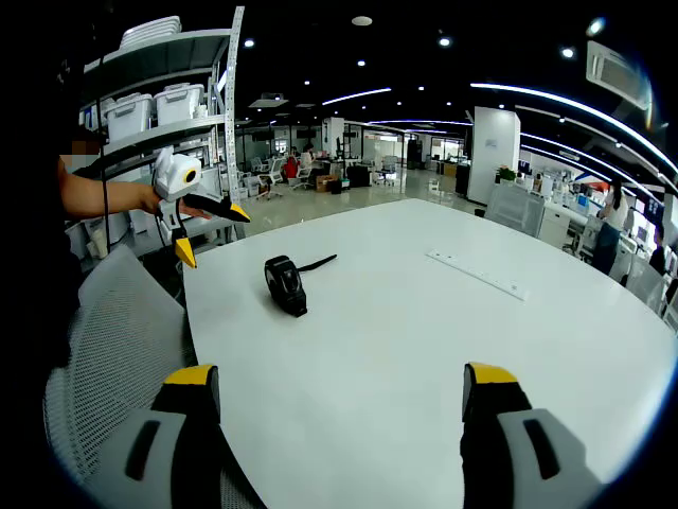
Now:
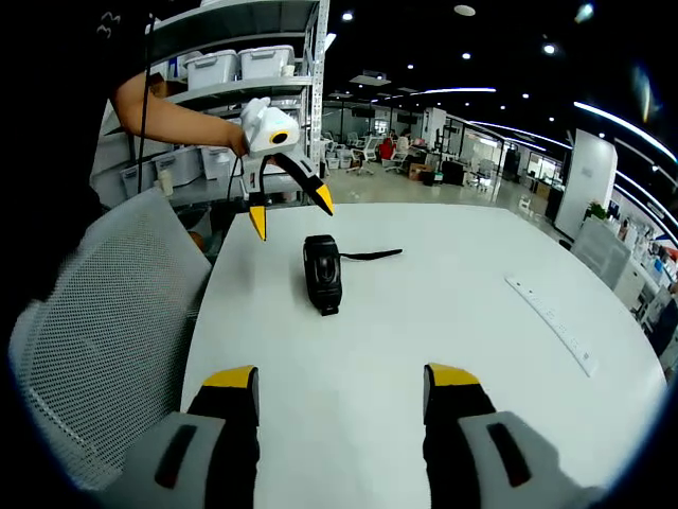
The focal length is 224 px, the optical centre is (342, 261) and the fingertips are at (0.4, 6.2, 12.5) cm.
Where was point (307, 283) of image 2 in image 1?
[274, 298]
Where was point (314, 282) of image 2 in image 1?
[283, 293]
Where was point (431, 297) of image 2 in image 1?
[372, 282]
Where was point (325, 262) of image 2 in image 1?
[290, 274]
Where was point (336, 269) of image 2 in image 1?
[298, 279]
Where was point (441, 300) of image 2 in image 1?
[380, 283]
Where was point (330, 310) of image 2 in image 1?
[302, 311]
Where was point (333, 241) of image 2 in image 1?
[288, 259]
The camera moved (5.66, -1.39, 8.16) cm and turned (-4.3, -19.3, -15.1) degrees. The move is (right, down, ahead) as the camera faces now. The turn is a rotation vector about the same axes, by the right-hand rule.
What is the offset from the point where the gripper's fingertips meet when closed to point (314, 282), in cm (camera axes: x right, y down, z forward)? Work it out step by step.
Same point in image 1: (283, 293)
Lens distortion: small
Corrected for the turn = (283, 293) rotated by (4.3, 19.3, 15.1) degrees = (355, 269)
Disparity in x = 355 - 314 = 41 px
Pixels from centre = 355 - 342 = 13 px
Depth = (focal length * move right - pixels from centre * move ahead) / disparity = (224 * 5.66 - 13 * 8.16) / 41 = (1267.84 - 106.08) / 41 = 1161.76 / 41 = 28.3 cm
Right of the camera = (x - centre x) * depth / focal length = (314 - 342) * 28.3 / 224 = -3.5 cm
Down from the camera = (y - centre y) * depth / focal length = (282 - 261) * 28.3 / 224 = 2.7 cm
Offset = (right, down, depth) - fingertips = (-3.5, 2.7, 28.3) - (0.4, 6.2, 12.5) = (-3.9, -3.5, 15.8) cm
If I closed now, would that point be between the fingertips? no
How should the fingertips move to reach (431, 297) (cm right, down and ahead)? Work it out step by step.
Same point in image 1: (372, 282)
Lens distortion: too large to triangulate
Depth ≈ 33.9 cm
Right of the camera ≈ 14.4 cm
Down from the camera ≈ 5.7 cm
Offset = (right, down, depth) - fingertips = (14.4, 5.7, 33.9) - (0.4, 6.2, 12.5) = (14.0, -0.5, 21.4) cm
If I closed now, would that point be between the fingertips? no
